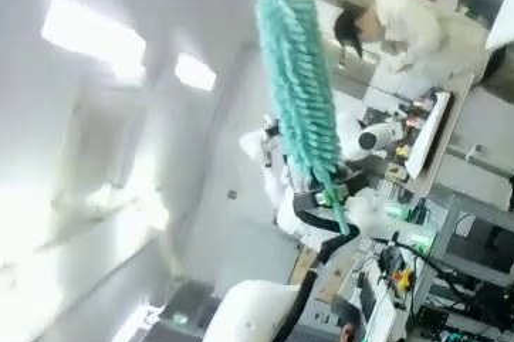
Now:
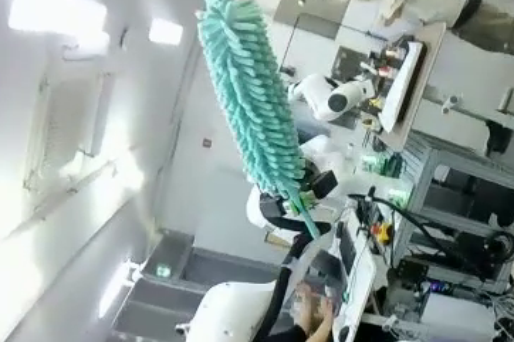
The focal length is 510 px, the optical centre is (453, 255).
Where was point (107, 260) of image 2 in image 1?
[125, 298]
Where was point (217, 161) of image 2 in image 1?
[242, 211]
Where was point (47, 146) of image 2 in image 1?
[76, 170]
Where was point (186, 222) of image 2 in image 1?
[206, 271]
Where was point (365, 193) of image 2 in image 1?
[389, 238]
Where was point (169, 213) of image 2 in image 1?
[190, 260]
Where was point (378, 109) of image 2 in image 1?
[404, 158]
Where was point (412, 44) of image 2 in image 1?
[440, 94]
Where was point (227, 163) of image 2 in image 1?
[252, 216]
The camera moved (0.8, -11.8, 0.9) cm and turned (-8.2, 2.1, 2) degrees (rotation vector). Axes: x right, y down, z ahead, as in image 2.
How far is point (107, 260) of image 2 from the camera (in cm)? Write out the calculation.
Same point in image 1: (125, 298)
Lens distortion: too large to triangulate
Depth by eye ≈ 367.4 cm
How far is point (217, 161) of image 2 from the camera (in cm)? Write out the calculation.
Same point in image 1: (242, 211)
Lens distortion: too large to triangulate
Depth by eye ≈ 538.7 cm
